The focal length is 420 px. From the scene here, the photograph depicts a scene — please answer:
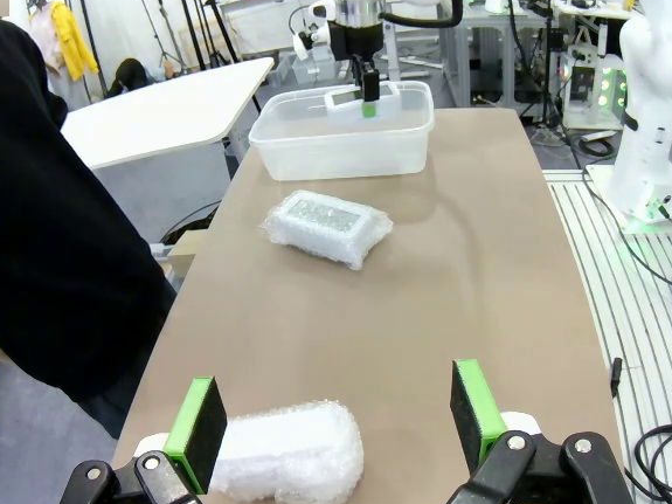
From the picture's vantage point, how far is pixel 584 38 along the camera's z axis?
203.7 cm

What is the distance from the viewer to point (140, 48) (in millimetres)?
3973

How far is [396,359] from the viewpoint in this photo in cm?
49.1

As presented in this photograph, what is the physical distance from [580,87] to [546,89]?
0.340 meters

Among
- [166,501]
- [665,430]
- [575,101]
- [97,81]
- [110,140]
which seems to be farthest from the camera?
[97,81]

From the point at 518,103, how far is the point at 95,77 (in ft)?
13.687

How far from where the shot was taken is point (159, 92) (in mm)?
1372

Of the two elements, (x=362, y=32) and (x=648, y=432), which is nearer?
(x=648, y=432)

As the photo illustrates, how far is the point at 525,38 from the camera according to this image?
7.788ft

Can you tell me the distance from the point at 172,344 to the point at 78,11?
483.1 centimetres

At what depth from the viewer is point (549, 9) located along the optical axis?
5.953 feet

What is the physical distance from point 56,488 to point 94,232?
1457 mm

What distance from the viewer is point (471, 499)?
2.98 inches

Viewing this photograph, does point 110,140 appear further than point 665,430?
Yes

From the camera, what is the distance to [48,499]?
122.8cm

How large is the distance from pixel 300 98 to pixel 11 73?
56.8cm

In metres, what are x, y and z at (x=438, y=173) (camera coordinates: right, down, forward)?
(0.183, -0.140, 0.735)

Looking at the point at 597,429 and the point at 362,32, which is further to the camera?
the point at 362,32

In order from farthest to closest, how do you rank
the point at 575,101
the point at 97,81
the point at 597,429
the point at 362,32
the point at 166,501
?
the point at 97,81
the point at 575,101
the point at 362,32
the point at 597,429
the point at 166,501

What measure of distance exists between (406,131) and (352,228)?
20.7 cm

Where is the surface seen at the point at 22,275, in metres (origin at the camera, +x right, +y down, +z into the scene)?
(-0.415, 0.029, 0.455)

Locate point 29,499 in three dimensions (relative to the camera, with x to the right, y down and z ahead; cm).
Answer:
(-128.3, 103.3, 122.0)

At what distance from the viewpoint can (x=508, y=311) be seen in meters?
0.509
